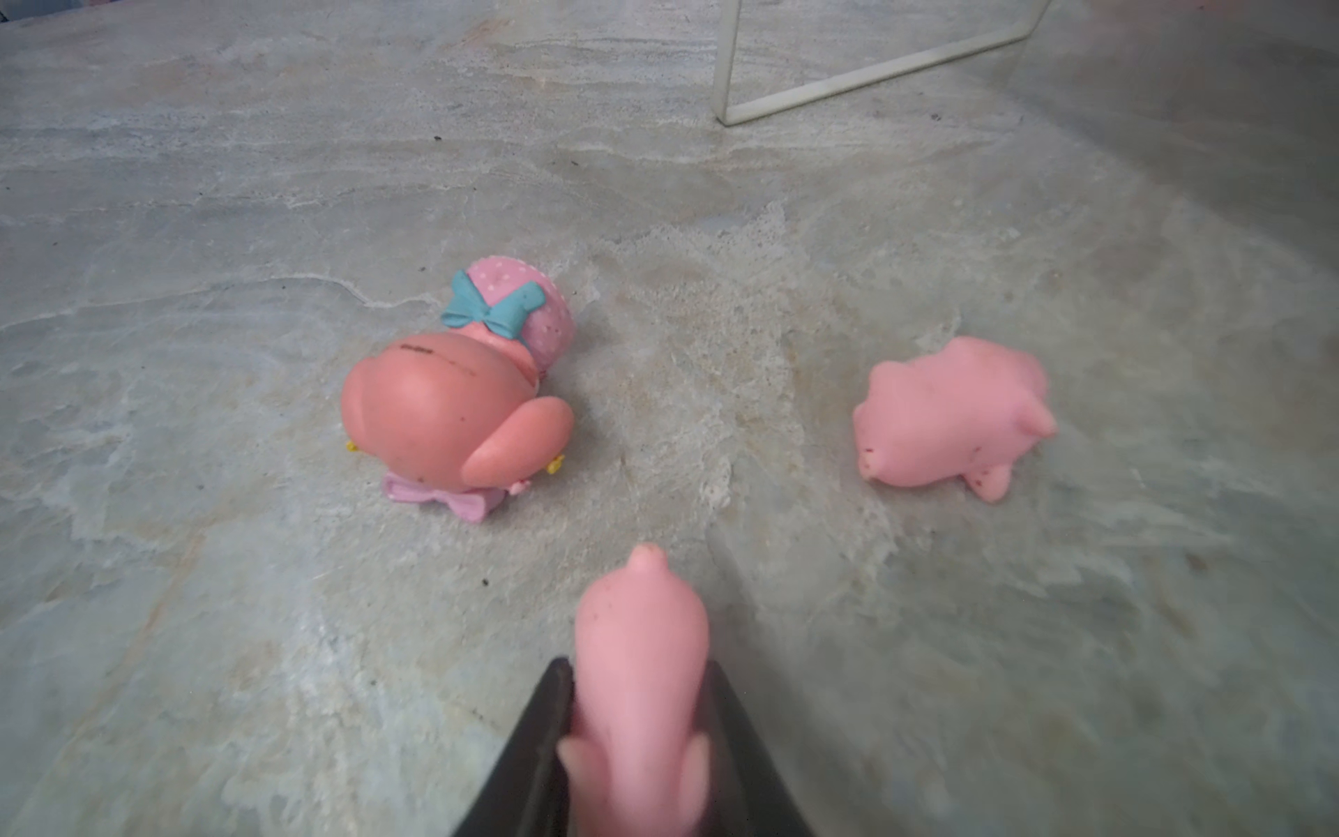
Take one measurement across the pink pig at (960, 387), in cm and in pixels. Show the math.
Physical span ≈ 3.3 cm
Edges: (945, 478), (969, 337)
Span in pixels = √((969 − 945)² + (478 − 337)²) = 143 px
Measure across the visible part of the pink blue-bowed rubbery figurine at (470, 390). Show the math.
Physical span ≈ 4.1 cm
Edges: (420, 334), (542, 469)
Span in pixels = √((542 − 420)² + (469 − 334)²) = 182 px
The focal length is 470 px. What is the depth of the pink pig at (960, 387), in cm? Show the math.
Depth = focal length × physical span ÷ span in pixels = 470 × 3.3 ÷ 143 = 10.8 cm
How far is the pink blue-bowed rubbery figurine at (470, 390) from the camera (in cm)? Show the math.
Depth = focal length × physical span ÷ span in pixels = 470 × 4.1 ÷ 182 = 10.6 cm
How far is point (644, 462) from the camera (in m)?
0.134
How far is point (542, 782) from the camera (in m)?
0.065
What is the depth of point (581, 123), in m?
0.233
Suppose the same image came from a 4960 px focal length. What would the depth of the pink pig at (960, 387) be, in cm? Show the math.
Depth = focal length × physical span ÷ span in pixels = 4960 × 3.3 ÷ 143 = 114.5 cm
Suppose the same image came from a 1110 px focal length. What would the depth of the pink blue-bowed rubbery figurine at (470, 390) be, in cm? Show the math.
Depth = focal length × physical span ÷ span in pixels = 1110 × 4.1 ÷ 182 = 25.0 cm
